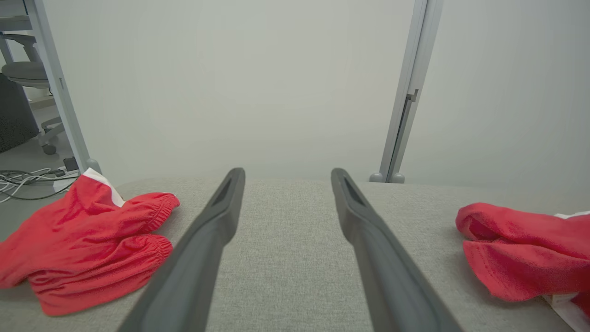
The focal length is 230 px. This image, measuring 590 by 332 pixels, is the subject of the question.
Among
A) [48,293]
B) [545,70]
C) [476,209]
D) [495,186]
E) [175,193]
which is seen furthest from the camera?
[495,186]

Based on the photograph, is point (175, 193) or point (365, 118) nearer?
point (175, 193)

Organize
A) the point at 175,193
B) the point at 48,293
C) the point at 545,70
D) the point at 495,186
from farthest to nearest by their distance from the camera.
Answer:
1. the point at 495,186
2. the point at 545,70
3. the point at 175,193
4. the point at 48,293

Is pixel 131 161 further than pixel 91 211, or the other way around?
pixel 131 161

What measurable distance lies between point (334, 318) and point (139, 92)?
2.404 ft

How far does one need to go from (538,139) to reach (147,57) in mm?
1144

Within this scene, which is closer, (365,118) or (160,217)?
(160,217)

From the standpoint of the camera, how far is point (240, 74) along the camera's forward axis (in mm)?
603

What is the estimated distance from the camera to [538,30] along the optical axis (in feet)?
1.706

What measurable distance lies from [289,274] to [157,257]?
5.20 inches

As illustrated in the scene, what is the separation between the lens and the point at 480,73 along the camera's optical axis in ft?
1.883

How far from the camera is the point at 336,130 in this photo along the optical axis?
65.8 cm

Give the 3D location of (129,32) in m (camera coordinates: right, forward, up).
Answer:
(-0.432, 0.567, 0.336)

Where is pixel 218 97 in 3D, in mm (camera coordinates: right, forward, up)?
(-214, 631, 180)

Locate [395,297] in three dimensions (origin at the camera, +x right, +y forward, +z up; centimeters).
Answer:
(2.5, 5.5, -3.4)

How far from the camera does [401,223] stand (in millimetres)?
305

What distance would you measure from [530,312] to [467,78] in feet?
1.906

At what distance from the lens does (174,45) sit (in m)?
0.577

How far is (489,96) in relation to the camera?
0.597 metres

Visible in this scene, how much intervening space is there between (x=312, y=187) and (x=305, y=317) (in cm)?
22.8

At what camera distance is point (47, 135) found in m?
1.320

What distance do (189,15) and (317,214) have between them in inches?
22.64

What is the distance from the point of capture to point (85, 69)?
0.611 meters
